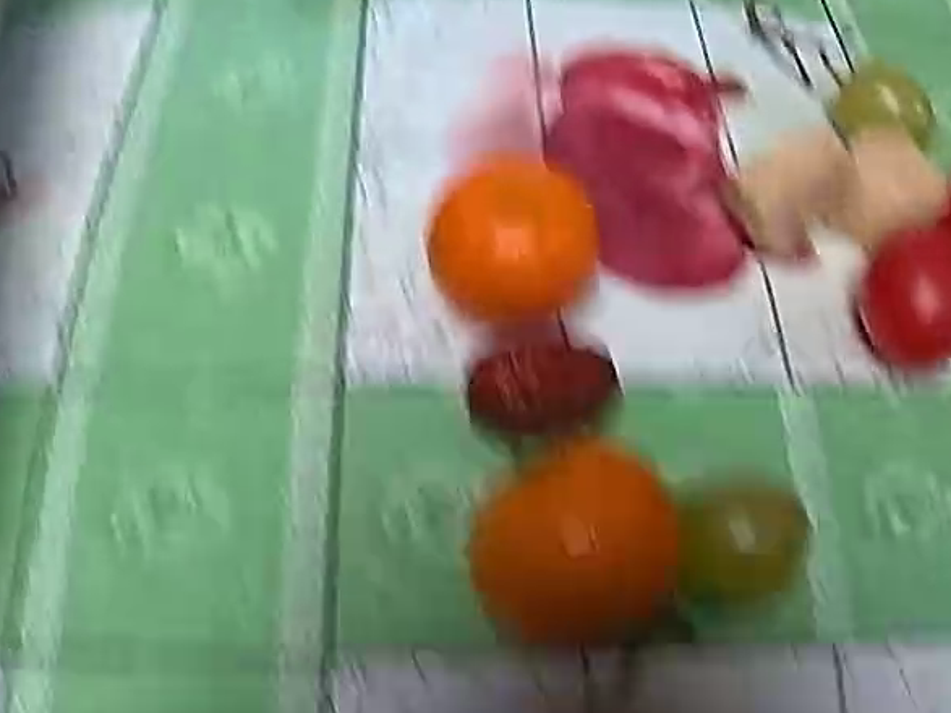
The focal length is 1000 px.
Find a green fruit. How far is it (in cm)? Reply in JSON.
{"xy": [742, 532], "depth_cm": 16.9}
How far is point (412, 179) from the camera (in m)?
0.229
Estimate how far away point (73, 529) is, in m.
0.185
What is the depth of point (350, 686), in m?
0.175
